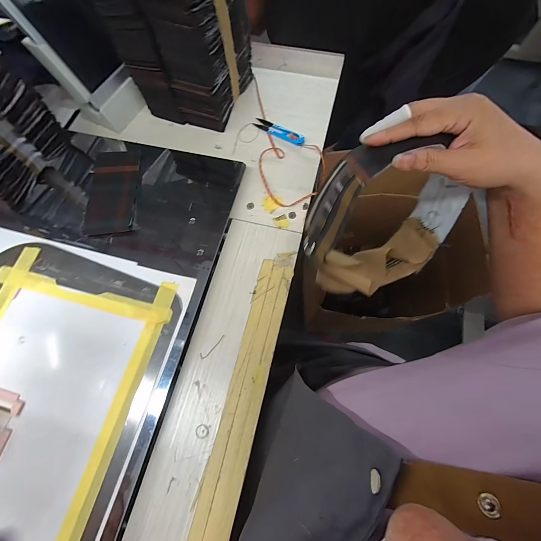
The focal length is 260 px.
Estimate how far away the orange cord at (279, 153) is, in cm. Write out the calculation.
Endpoints: (254, 74), (273, 202)
Physical span ~ 23.2 cm
Apparent span = sqrt((273 - 254)**2 + (202 - 74)**2) = 129 px
Depth = focal length * physical span / apparent span = 260 * 23.2 / 129 = 46.8 cm
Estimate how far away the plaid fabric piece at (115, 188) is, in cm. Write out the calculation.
Endpoints: (119, 151), (107, 235)
Physical span ~ 13.3 cm
Apparent span = sqrt((119 - 107)**2 + (235 - 151)**2) = 85 px
Depth = focal length * physical span / apparent span = 260 * 13.3 / 85 = 40.7 cm
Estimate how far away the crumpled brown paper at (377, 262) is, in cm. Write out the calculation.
Endpoints: (319, 286), (436, 237)
Physical span ~ 17.4 cm
Apparent span = sqrt((436 - 319)**2 + (286 - 237)**2) = 127 px
Depth = focal length * physical span / apparent span = 260 * 17.4 / 127 = 35.6 cm
